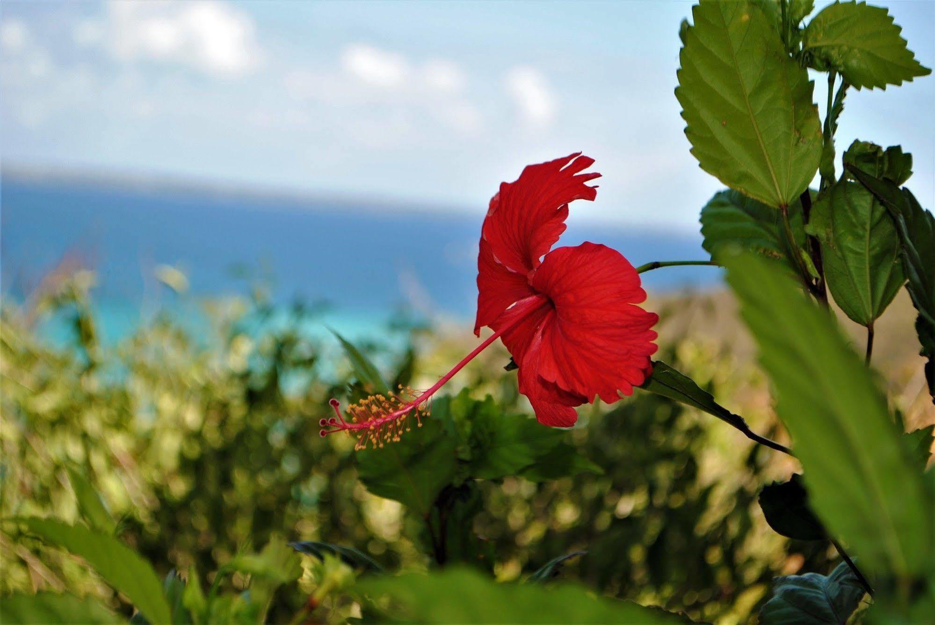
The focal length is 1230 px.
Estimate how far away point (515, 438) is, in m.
0.38
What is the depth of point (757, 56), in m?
0.33
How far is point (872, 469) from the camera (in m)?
0.22
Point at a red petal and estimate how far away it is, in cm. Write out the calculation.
Location: (525, 229)
Edges: (474, 332), (571, 154)
Size in the image = sqrt((571 - 474)^2 + (332 - 154)^2) = 203 px
Real size ≈ 5.8 cm
Distance = focal length * real size / size in the image = 1230 * 5.8 / 203 = 35.1 cm
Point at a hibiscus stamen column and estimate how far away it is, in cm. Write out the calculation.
Location: (410, 402)
Edges: (321, 435), (547, 303)
Size in the image = sqrt((547 - 321)^2 + (435 - 303)^2) = 262 px
Real size ≈ 7.8 cm
Distance = focal length * real size / size in the image = 1230 * 7.8 / 262 = 36.6 cm
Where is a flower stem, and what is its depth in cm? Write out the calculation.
Location: (672, 264)
Edges: (637, 267), (716, 262)
Size in the image = sqrt((716 - 637)^2 + (267 - 262)^2) = 79 px
Real size ≈ 2.2 cm
Distance = focal length * real size / size in the image = 1230 * 2.2 / 79 = 34.3 cm
